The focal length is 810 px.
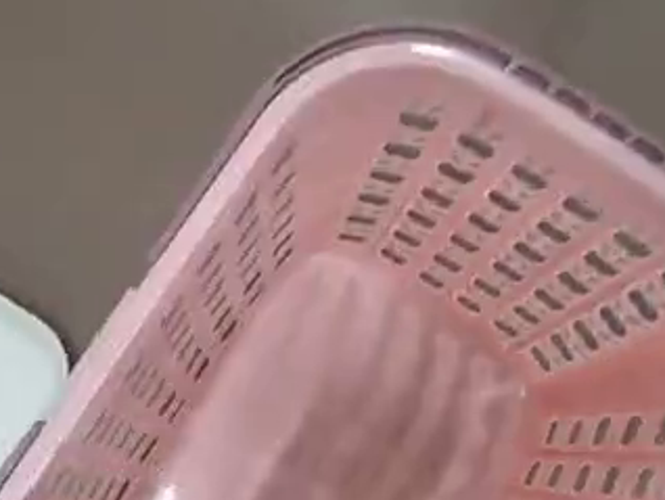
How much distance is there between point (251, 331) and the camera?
40.3 cm

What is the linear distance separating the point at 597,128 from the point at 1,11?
12.82 inches

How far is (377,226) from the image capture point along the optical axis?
1.246 feet

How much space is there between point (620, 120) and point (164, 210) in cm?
23.5

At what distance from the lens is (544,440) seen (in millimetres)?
388

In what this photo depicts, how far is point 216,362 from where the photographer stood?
1.279ft

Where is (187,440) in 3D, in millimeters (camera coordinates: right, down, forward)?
(-71, 93, 386)

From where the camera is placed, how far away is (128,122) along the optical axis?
1.415ft

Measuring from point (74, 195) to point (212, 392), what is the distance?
0.12 meters

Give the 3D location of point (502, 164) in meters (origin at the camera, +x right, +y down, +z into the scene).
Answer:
(0.060, -0.030, 0.295)

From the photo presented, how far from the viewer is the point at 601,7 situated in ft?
1.60

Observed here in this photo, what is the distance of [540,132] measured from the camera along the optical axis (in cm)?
27.1

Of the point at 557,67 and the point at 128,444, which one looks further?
the point at 557,67

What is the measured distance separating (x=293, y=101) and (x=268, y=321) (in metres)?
0.17

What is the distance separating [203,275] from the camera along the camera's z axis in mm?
275

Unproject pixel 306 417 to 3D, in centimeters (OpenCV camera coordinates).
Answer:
(-1.3, 8.3, 39.8)

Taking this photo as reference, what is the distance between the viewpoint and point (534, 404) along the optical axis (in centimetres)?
40.6

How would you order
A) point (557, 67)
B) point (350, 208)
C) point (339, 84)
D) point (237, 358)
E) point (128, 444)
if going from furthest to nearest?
point (557, 67) → point (237, 358) → point (350, 208) → point (128, 444) → point (339, 84)

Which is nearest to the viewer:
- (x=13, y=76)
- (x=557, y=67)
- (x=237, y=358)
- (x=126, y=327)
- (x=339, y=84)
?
(x=126, y=327)

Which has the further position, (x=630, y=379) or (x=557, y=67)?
(x=557, y=67)

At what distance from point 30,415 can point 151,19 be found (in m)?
0.22

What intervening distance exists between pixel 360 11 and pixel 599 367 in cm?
23.7
